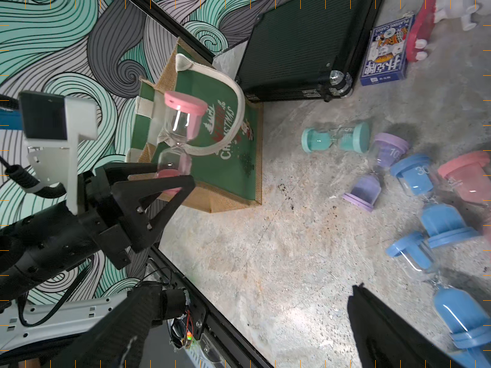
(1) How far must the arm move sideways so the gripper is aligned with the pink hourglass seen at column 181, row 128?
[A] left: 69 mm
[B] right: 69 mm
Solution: [A]
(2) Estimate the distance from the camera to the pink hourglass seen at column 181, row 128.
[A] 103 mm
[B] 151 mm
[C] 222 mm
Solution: [C]
